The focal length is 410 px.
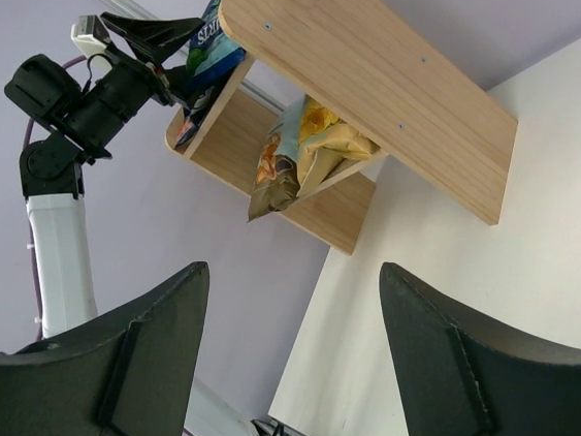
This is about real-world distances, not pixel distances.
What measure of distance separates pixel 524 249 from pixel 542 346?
52.1 cm

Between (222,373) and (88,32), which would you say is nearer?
(88,32)

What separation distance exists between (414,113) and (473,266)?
238mm

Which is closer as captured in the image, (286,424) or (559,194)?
(559,194)

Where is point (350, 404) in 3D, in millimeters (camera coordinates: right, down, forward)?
(99, 309, 664)

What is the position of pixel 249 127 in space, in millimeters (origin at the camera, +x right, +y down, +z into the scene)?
(-89, -194, 874)

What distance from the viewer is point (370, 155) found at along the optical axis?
1.759 ft

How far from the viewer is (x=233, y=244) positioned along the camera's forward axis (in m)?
0.976

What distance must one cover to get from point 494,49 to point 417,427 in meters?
0.784

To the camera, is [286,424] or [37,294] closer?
[37,294]

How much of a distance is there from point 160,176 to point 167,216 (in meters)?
0.095

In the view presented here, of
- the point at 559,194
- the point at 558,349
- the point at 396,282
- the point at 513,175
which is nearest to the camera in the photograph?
the point at 558,349

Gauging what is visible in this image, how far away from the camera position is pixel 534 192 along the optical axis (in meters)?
0.558

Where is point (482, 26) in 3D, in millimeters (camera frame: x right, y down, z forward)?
(332, -331, 689)

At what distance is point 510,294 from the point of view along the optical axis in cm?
50.7

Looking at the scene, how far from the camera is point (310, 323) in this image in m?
0.929

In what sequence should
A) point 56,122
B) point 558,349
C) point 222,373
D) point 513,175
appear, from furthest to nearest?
point 222,373, point 513,175, point 56,122, point 558,349

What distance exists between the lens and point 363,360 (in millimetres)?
694

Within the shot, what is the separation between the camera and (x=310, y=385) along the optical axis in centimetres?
79.8

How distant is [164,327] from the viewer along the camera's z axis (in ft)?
0.332

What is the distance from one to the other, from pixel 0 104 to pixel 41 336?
0.573 m

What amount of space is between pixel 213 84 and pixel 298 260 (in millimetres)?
583

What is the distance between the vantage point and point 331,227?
0.916 meters
